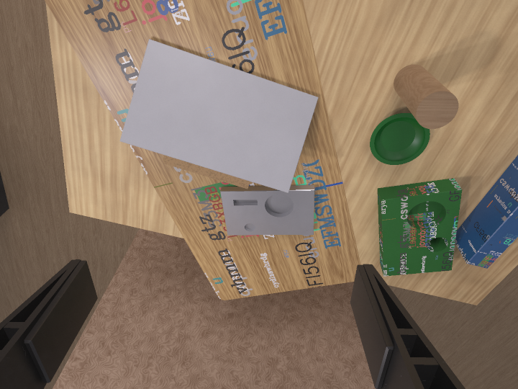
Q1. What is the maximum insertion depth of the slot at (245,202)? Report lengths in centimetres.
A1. About 0.6 cm.

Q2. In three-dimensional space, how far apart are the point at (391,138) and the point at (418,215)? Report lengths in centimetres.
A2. About 10.5 cm.

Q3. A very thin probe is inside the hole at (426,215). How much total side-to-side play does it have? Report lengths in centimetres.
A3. About 4.1 cm.

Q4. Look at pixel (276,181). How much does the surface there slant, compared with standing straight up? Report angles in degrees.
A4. About 58 degrees.

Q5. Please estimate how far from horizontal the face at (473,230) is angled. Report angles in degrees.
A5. About 90 degrees.

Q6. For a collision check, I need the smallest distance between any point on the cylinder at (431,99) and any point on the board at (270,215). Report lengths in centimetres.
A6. About 13.0 cm.

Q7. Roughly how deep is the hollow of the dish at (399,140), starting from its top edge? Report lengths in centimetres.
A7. About 0.8 cm.

